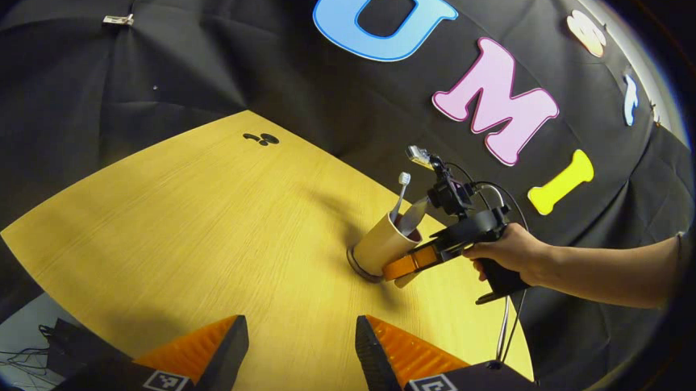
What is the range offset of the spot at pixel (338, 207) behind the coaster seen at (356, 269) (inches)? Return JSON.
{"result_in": 5.6}

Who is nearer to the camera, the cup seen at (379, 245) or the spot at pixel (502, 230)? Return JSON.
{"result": "spot at pixel (502, 230)"}

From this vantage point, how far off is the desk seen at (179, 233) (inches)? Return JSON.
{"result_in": 10.2}

